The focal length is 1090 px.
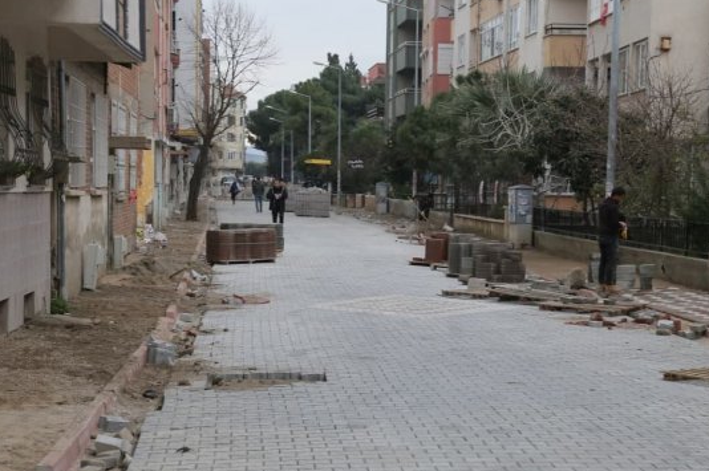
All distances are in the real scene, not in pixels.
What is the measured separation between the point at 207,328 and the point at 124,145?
23.2 ft

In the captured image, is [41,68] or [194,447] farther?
[41,68]

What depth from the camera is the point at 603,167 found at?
96.0 feet

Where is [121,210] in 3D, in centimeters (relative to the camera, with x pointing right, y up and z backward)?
(-499, 54, -2353)

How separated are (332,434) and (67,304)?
23.5ft

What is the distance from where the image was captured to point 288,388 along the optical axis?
33.7 ft

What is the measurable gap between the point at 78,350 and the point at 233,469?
182 inches

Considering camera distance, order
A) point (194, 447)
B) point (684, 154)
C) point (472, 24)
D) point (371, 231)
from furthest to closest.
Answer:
point (472, 24) > point (371, 231) > point (684, 154) > point (194, 447)

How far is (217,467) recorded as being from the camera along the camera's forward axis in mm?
7222

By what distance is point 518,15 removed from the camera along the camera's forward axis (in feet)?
150

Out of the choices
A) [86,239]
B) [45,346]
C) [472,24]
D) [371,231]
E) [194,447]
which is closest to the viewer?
[194,447]

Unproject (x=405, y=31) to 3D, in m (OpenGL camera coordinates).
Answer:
(3.48, 13.89, -74.39)

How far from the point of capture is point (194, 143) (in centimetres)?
6086

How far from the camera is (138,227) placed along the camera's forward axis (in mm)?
30845

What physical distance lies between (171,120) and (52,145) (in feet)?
128

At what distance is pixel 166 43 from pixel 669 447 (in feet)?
137

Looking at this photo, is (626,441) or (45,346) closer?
(626,441)

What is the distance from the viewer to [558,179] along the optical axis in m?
38.9

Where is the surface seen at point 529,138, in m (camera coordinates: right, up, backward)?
(4.94, 2.74, -30.92)

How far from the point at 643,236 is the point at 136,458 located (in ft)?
59.1

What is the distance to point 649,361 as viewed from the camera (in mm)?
12572

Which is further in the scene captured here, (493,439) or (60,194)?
(60,194)

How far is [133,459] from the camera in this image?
24.5 ft
